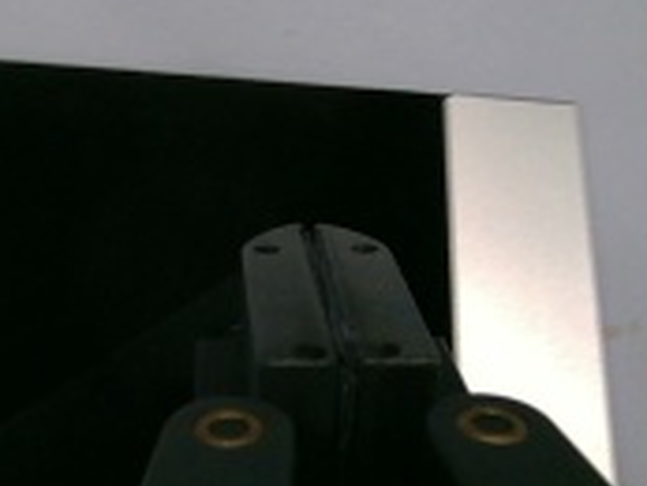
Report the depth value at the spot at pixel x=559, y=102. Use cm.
roughly 18.6 centimetres
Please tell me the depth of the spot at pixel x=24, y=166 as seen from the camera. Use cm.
roughly 15.7 centimetres
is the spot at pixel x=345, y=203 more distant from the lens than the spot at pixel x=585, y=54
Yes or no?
no
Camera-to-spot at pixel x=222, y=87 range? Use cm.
roughly 17.0 centimetres
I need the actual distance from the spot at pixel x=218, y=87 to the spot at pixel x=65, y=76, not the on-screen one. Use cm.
roughly 3.2 centimetres
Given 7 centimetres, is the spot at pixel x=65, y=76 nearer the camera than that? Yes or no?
no
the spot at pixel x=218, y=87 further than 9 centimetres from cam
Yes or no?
yes
